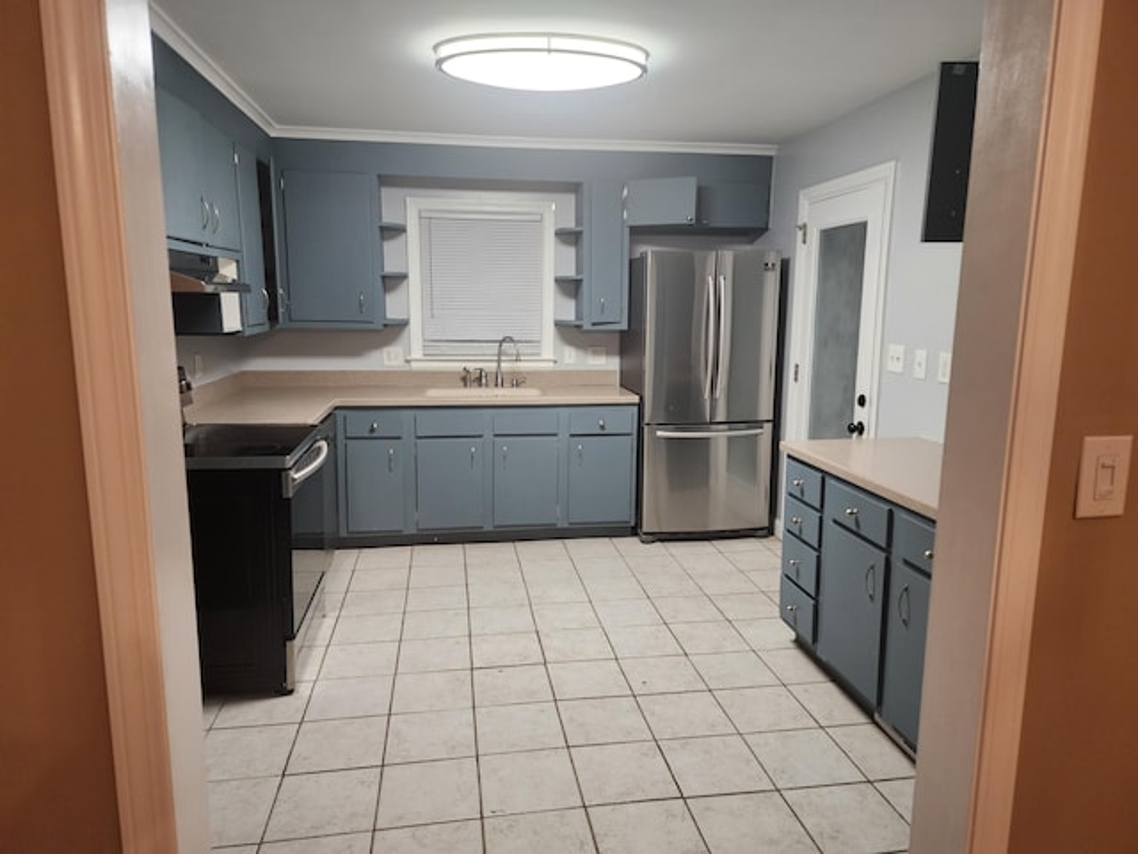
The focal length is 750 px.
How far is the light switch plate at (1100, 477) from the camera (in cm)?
106.1
